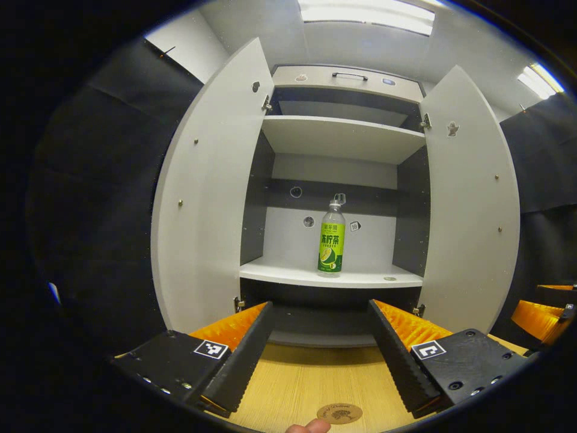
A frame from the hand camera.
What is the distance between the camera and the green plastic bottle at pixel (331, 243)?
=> 42.3 centimetres
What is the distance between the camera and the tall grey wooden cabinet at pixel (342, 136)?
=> 49.4 centimetres
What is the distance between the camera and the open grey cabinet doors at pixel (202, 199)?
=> 26.0 centimetres
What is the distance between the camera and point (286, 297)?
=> 63.9 centimetres
